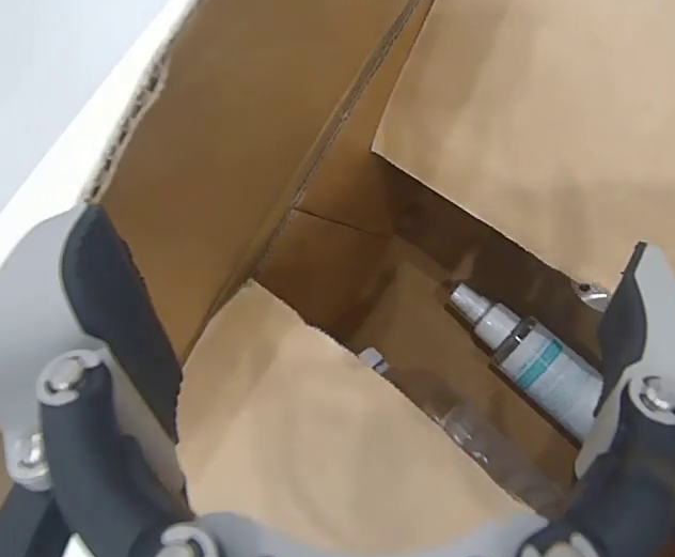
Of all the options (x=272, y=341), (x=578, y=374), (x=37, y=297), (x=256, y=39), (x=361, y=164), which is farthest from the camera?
(x=578, y=374)

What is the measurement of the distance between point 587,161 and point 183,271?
16.1 cm

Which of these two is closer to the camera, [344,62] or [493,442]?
[344,62]

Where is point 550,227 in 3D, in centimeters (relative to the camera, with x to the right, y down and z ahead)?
(9.0, -2.1, 21.0)

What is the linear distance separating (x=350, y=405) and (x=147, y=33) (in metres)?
0.413

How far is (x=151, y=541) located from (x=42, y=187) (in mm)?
520

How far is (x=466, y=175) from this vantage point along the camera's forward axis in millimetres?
225

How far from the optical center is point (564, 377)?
0.292 meters

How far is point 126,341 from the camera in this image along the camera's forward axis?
3.91 inches

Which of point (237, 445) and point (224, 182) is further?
point (237, 445)

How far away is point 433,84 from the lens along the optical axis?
0.221 meters

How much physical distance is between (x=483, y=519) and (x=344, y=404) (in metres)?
0.064

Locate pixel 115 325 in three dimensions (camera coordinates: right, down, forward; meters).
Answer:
(-0.041, 0.008, 0.097)

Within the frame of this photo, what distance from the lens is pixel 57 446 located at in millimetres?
76

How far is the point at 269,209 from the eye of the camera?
21.2 centimetres

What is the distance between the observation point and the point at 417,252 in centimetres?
36.1

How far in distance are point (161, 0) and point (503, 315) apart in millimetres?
1251

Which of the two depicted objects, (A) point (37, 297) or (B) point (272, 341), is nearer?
(A) point (37, 297)

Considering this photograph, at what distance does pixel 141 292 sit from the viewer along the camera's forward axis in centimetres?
11.0

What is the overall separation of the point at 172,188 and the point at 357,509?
138 mm

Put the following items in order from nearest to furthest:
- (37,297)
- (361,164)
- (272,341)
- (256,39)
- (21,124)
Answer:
1. (37,297)
2. (256,39)
3. (272,341)
4. (361,164)
5. (21,124)

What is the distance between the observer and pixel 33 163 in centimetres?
133.8

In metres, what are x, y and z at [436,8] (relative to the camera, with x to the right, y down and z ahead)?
(0.043, -0.118, 0.210)
